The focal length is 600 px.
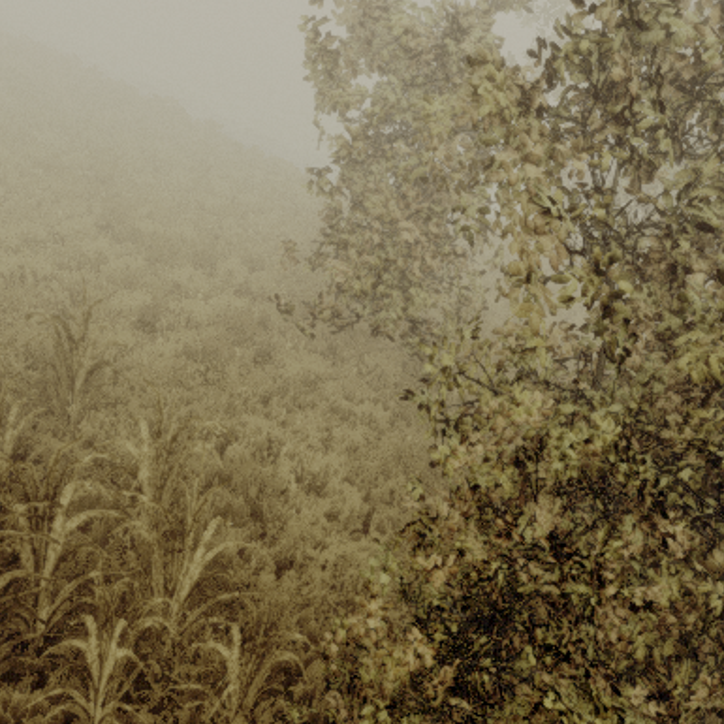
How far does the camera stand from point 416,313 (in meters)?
7.74

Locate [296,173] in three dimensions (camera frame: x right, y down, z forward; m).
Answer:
(-1.77, -5.28, 16.51)

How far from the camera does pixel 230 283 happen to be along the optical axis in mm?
10031

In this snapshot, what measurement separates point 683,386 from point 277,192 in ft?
41.7

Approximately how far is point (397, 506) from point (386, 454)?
2.15 ft

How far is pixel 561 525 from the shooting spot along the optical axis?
338 cm

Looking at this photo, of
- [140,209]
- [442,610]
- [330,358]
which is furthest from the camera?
[140,209]

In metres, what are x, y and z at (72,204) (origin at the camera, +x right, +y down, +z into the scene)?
(-5.08, -2.86, 10.98)

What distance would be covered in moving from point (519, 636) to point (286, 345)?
6035mm

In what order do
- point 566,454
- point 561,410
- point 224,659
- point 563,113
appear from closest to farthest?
point 566,454, point 561,410, point 563,113, point 224,659

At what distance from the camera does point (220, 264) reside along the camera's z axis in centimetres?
998

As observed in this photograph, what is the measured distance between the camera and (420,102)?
4421mm

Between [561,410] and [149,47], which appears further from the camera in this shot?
[149,47]

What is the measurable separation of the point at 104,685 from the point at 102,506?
188 cm

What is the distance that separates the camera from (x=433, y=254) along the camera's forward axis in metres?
6.90

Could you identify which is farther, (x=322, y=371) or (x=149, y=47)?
(x=149, y=47)

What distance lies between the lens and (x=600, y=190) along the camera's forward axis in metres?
3.78

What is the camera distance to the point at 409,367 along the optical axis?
9.06 meters

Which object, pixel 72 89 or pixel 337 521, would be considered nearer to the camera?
pixel 337 521

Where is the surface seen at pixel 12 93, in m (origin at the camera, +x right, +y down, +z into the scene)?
(-8.52, -6.67, 15.06)

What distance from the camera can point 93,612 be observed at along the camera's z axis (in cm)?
509
